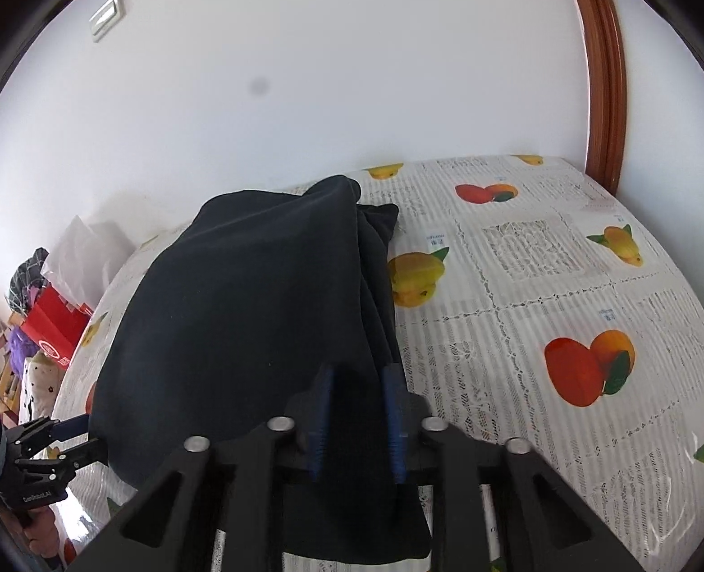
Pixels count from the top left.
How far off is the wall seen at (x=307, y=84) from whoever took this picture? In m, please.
0.321 metres.
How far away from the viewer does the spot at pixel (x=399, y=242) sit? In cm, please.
26.3 centimetres.
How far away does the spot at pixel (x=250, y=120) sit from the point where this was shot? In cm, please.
35.5 centimetres.
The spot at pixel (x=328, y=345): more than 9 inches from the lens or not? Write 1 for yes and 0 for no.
0
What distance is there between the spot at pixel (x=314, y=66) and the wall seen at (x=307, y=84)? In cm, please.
3.1 centimetres.
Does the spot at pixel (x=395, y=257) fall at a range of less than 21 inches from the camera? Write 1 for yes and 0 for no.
1
